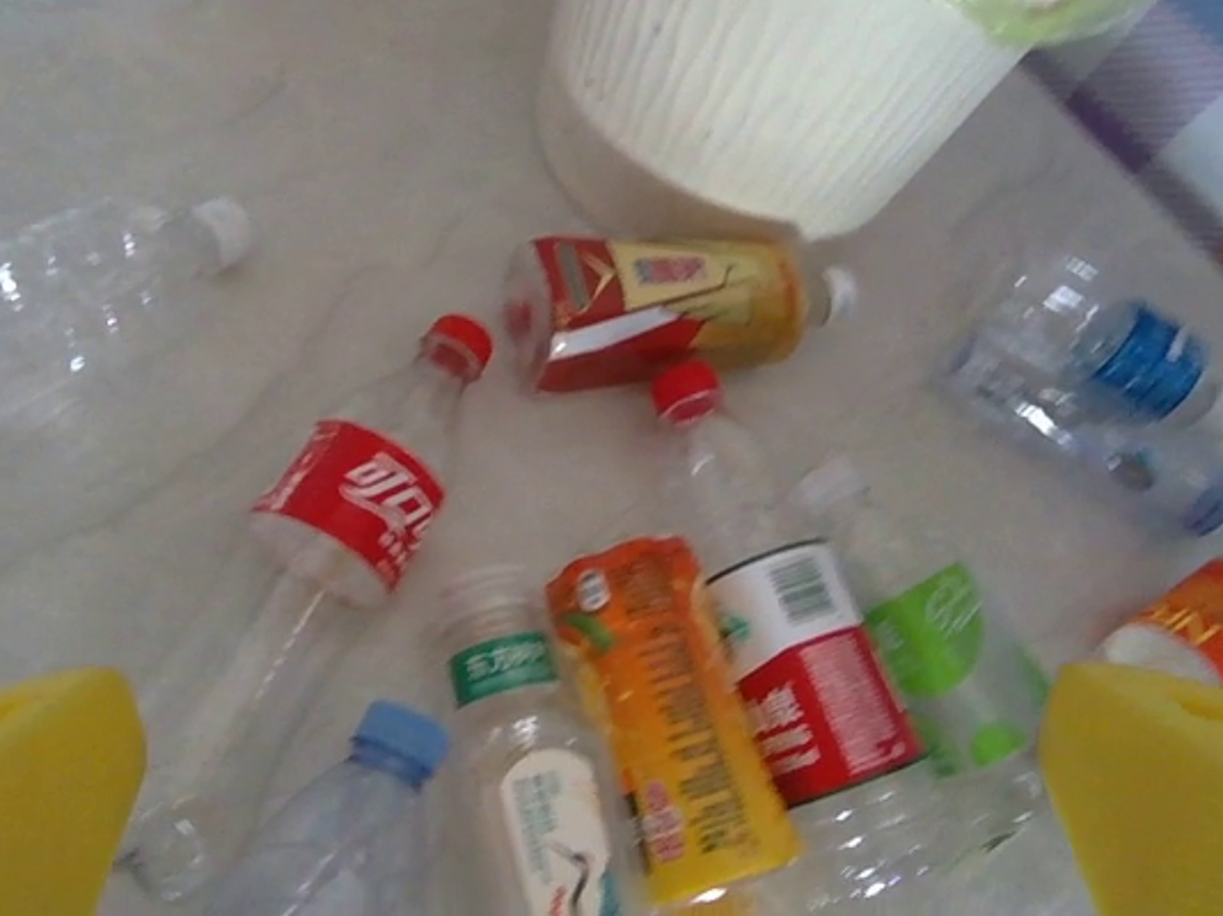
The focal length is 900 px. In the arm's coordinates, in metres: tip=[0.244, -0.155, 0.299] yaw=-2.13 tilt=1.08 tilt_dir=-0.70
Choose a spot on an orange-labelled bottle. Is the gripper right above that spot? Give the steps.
Orange-labelled bottle: pixel (665, 727)
Spot straight below the gripper: (377, 914)
Gap right in the image ≈ 0.089 m
Gap up in the image ≈ 0.056 m
Image right, in the arm's axes = (cos(yaw), sin(yaw)) = (cos(-2.13), sin(-2.13)) = (-0.531, -0.848)
Image up, in the arm's axes = (-sin(yaw), cos(yaw)) = (0.848, -0.531)
Move = gap right × image right + gap up × image up = 0.089 × (-0.531, -0.848) + 0.056 × (0.848, -0.531) = (0.000, -0.105) m
Target = tip + move = (0.244, -0.155) + (0.000, -0.105) = (0.244, -0.260) m
Distance to move = √(0.000² + (-0.105)²) = 0.105 m
Lined up (within 0.02 m)? 0.105 ≥ 0.02, so no
